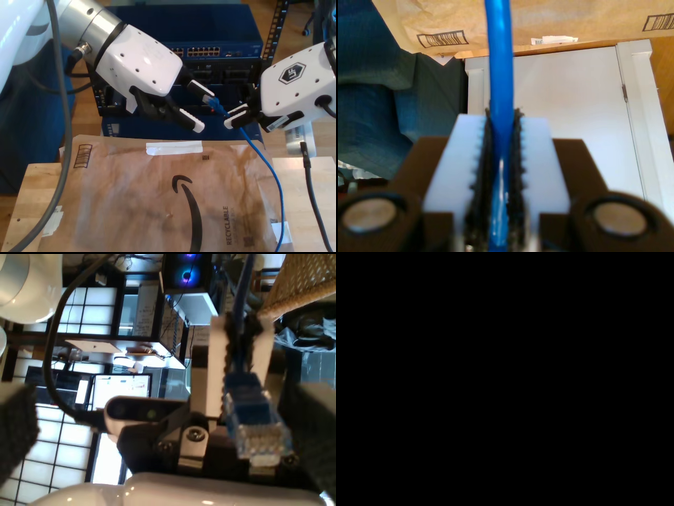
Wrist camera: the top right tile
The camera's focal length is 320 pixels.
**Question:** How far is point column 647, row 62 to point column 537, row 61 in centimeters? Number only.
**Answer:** 69

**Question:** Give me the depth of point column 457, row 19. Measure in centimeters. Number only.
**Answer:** 49

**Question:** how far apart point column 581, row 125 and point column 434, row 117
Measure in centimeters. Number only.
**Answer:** 91

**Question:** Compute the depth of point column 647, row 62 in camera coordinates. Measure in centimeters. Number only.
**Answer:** 200

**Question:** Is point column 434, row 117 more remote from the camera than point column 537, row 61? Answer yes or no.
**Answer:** no

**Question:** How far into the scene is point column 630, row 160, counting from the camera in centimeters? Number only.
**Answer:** 178

